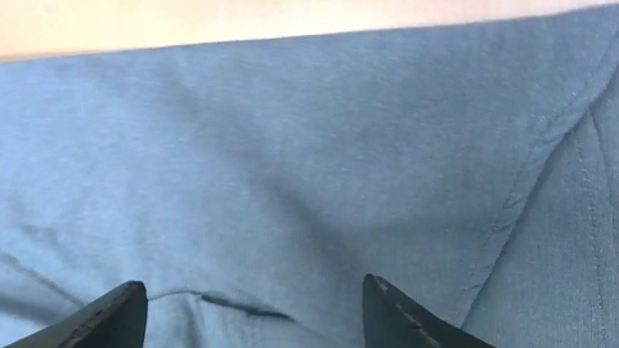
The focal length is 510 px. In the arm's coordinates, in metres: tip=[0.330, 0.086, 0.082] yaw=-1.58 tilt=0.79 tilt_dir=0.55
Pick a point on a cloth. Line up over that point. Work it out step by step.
Cloth: pixel (484, 165)
Spot straight below the gripper: (318, 249)
Gap right in the picture ~ 0.056 m
Gap up in the picture ~ 0.034 m
Picture right, in the arm's axes = (cos(yaw), sin(yaw)) = (cos(-1.58), sin(-1.58)) = (-0.009, -1.000)
Picture up, in the arm's axes = (-sin(yaw), cos(yaw)) = (1.000, -0.009)
Move = gap right * picture right + gap up * picture up = 0.056 * (-0.009, -1.000) + 0.034 * (1.000, -0.009) = (0.033, -0.056) m
New position = tip + move = (0.330, 0.086) + (0.033, -0.056) = (0.363, 0.030) m
Distance to move = sqrt(0.033**2 + (-0.056)**2) = 0.065 m
Already lined up (within 0.02 m)? 0.065 >= 0.02, so no
